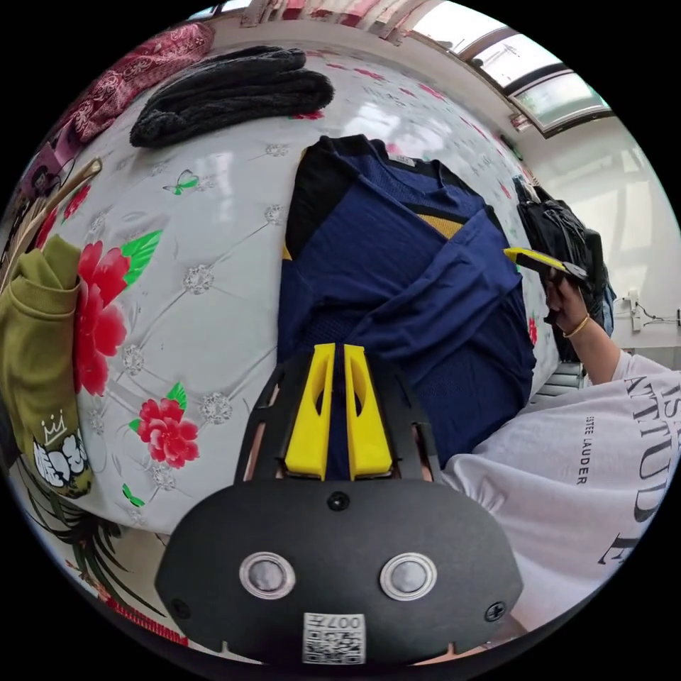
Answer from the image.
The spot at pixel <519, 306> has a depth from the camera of 356 millimetres.
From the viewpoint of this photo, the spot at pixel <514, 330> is 348 millimetres away.
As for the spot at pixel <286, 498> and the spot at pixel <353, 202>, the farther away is the spot at pixel <353, 202>.
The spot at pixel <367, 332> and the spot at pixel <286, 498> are 202 millimetres apart.
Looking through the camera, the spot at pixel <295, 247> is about 203 millimetres away.
